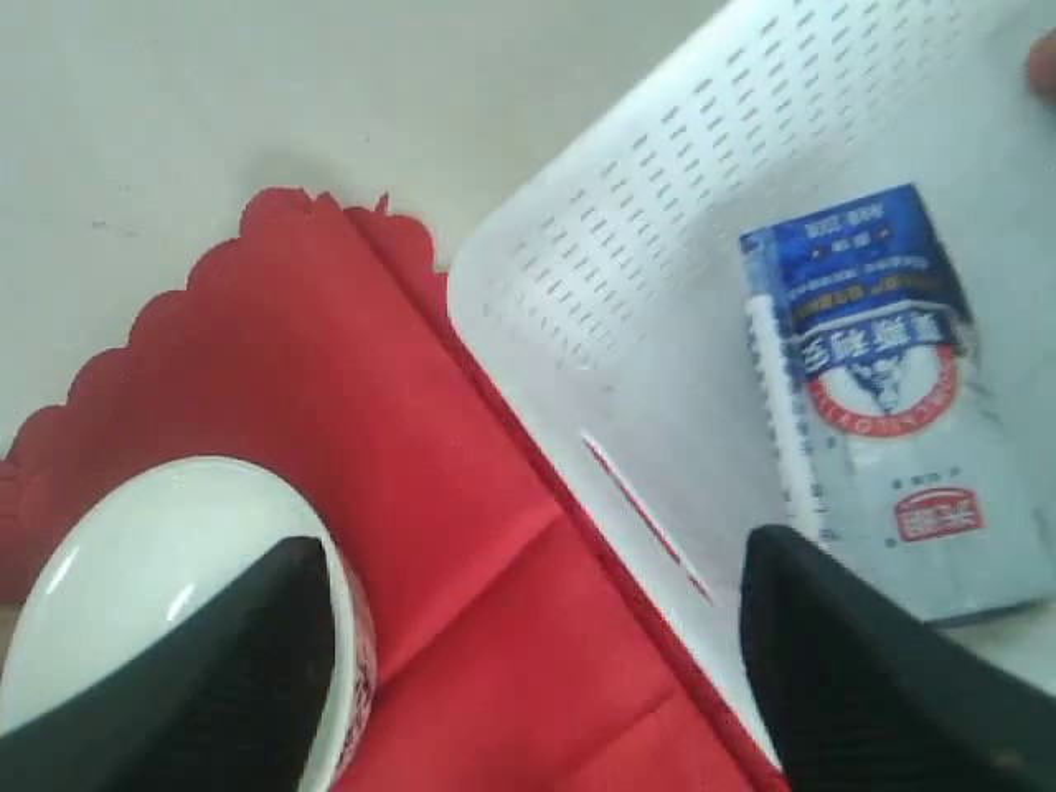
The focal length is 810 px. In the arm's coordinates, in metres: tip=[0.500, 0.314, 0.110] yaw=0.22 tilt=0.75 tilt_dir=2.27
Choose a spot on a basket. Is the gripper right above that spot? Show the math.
Basket: at (596, 297)
Spot straight below the gripper: (629, 598)
Offset right in the image ≈ -0.021 m
Offset up in the image ≈ 0.089 m
Image right, in the arm's axes = (cos(yaw), sin(yaw)) = (cos(0.22), sin(0.22)) = (0.976, 0.218)
Image up, in the arm's axes = (-sin(yaw), cos(yaw)) = (-0.218, 0.976)
Move = offset right × image right + offset up × image up = -0.021 × (0.976, 0.218) + 0.089 × (-0.218, 0.976) = (-0.040, 0.082) m
Goal = tip + move = (0.500, 0.314) + (-0.040, 0.082) = (0.460, 0.396) m
Distance to move = √((-0.040)² + 0.082²) = 0.091 m
Lined up (within 0.02 m)? 0.091 ≥ 0.02, so no
